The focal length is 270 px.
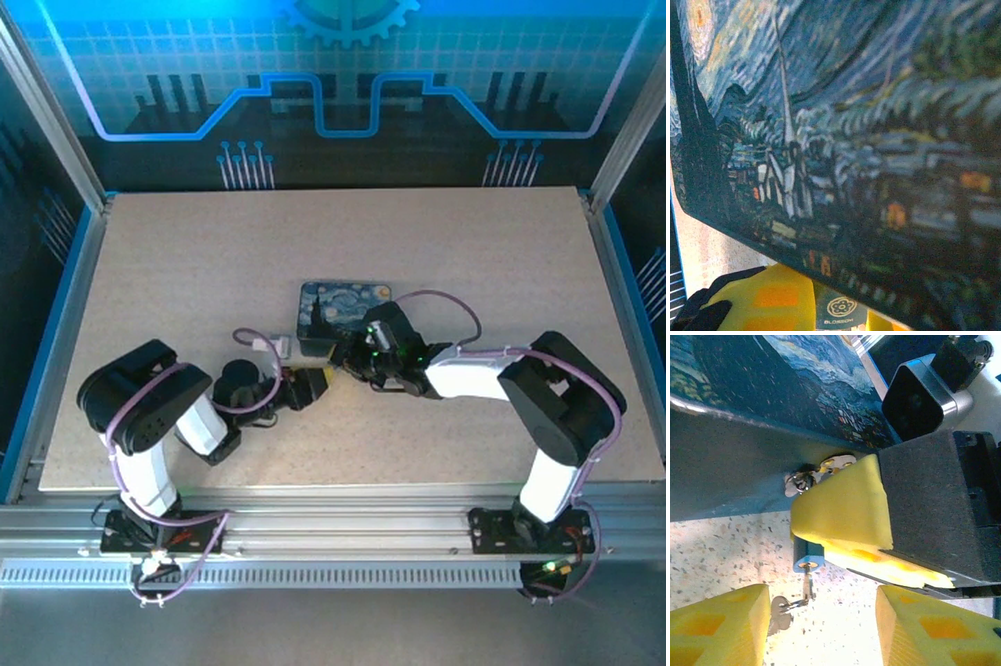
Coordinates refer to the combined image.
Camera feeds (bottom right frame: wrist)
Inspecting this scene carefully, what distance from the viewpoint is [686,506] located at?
10.6 centimetres

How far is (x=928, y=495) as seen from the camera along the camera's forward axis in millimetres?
89

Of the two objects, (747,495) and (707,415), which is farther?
(747,495)

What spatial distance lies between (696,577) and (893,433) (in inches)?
5.34

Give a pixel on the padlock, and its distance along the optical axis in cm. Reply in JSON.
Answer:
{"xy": [808, 555], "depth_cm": 11.0}

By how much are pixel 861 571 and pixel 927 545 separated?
0.152ft

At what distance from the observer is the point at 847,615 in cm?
17.8

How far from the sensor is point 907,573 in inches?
3.89

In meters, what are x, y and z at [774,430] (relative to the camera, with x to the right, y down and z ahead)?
(-0.017, -0.020, 0.077)

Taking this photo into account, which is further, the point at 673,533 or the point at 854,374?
the point at 854,374

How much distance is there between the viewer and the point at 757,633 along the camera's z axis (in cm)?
7.8

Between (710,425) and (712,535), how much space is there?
78 millimetres

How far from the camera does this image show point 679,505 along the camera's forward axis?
102mm

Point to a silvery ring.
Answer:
(799, 603)

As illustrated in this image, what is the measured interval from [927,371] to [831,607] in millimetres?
148

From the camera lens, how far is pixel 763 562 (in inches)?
5.68

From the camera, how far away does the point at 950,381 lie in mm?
142

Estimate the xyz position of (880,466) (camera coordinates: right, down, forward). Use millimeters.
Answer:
(16, -12, 95)

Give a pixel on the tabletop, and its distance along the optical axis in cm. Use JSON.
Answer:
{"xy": [681, 555], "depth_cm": 11.2}

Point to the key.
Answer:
(805,590)

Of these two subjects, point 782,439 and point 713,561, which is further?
point 713,561

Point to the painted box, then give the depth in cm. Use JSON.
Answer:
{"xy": [702, 466], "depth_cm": 8.1}
